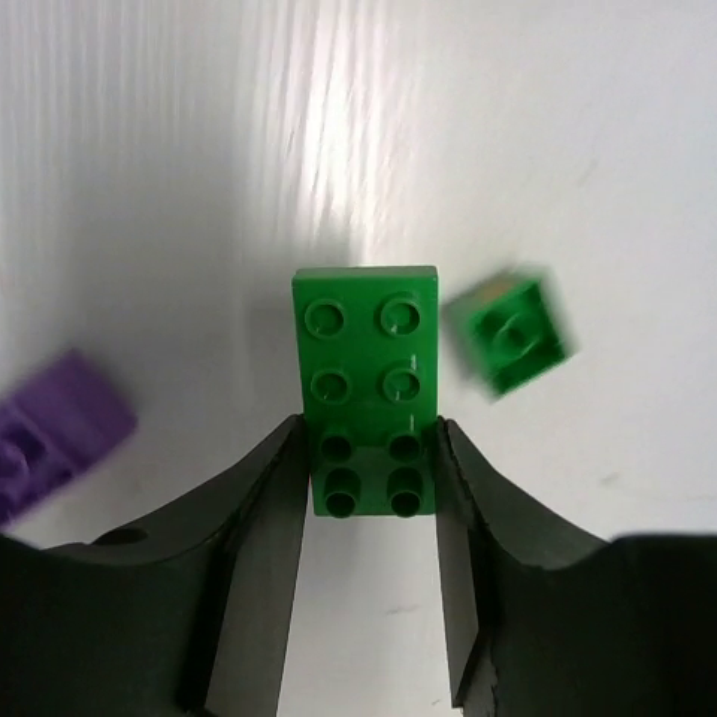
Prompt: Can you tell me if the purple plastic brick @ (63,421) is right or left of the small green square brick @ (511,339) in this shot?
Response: left

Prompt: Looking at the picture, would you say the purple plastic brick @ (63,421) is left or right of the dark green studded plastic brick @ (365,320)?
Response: left

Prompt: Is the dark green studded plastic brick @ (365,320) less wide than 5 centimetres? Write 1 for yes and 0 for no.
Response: 1

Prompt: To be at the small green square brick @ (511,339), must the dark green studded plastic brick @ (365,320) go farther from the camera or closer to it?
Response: farther

